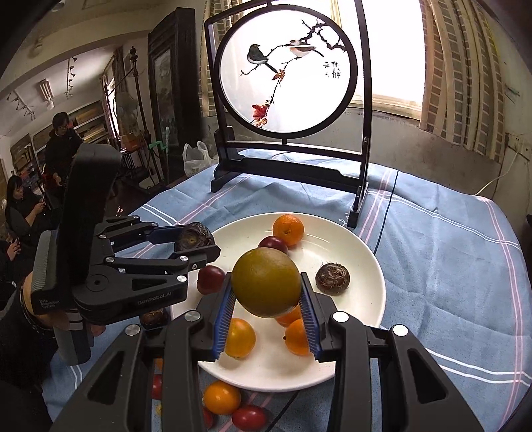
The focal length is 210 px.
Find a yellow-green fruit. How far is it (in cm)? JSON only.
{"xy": [265, 276], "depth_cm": 9.7}
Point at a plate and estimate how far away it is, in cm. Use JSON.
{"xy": [270, 368], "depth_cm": 16.6}
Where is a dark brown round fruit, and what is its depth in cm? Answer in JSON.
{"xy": [333, 278], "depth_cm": 22.4}
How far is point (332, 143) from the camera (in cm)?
101.2
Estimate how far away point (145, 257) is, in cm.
31.8
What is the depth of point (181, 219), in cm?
40.0
